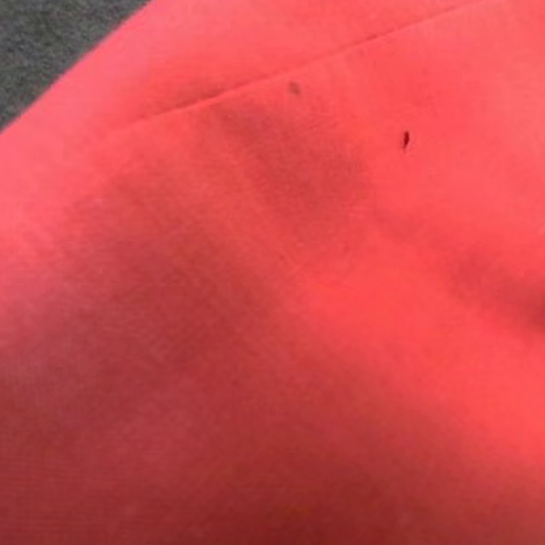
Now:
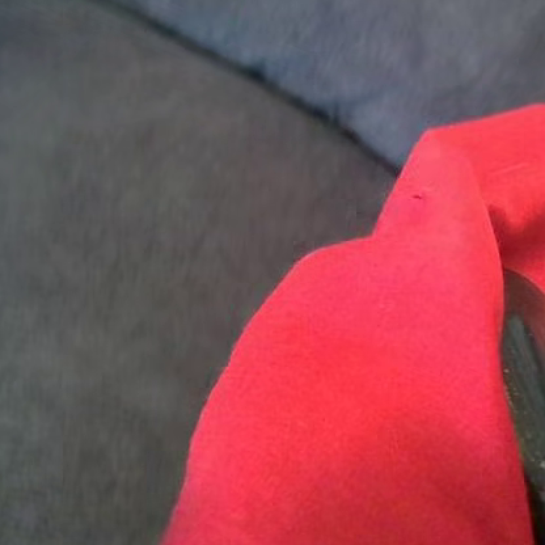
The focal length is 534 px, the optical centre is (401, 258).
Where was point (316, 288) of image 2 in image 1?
moved
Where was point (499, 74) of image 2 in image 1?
out of view
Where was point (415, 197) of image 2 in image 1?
moved
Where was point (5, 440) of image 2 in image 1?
out of view
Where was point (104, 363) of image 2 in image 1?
out of view
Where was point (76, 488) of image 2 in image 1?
out of view
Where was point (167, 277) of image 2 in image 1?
out of view
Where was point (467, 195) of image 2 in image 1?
moved
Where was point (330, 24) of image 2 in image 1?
out of view
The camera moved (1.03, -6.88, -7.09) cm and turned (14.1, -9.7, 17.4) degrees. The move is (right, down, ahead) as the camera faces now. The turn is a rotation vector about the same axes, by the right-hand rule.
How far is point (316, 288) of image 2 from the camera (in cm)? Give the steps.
Same point in image 1: it moved, so can't triangulate
Depth by eye: about 6.9 cm
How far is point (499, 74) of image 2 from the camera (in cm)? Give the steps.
Same point in image 1: out of view, so can't triangulate
Depth by eye: about 26.1 cm
